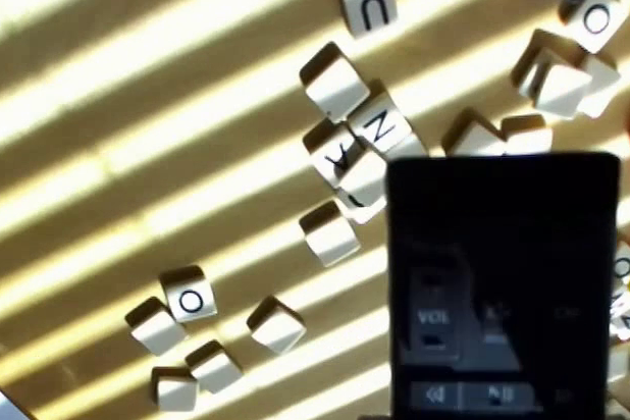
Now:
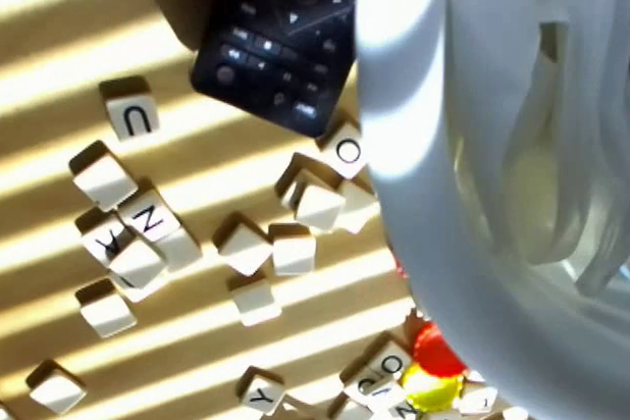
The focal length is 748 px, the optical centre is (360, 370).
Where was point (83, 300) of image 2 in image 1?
[307, 227]
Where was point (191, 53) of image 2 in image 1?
out of view
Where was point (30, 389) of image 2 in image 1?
[251, 330]
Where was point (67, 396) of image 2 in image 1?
[288, 334]
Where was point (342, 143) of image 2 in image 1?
[590, 10]
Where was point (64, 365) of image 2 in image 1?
[285, 301]
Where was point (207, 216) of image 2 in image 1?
[436, 117]
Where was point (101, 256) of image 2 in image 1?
[330, 174]
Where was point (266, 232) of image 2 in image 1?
[499, 129]
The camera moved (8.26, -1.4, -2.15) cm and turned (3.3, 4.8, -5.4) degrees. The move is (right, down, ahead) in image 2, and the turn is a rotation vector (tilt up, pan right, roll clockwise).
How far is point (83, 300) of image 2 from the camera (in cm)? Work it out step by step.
Same point in image 1: (307, 227)
Lens distortion: small
With the camera's turn undone = (307, 227) rotated by (-3.3, -4.8, 5.4) degrees = (256, 263)
Disparity in x = 256 - 83 = 173 px
Pixels from centre = 256 - 360 = -104 px
Depth = (focal length * move right - pixels from centre * move ahead) / disparity = (748 * 8.26 - (-104) * (-2.15)) / 173 = (6178.48 - 223.6) / 173 = 5954.88 / 173 = 34.4 cm
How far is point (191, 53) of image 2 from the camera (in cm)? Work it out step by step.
Same point in image 1: out of view, so can't triangulate
Estimated depth: about 29.5 cm
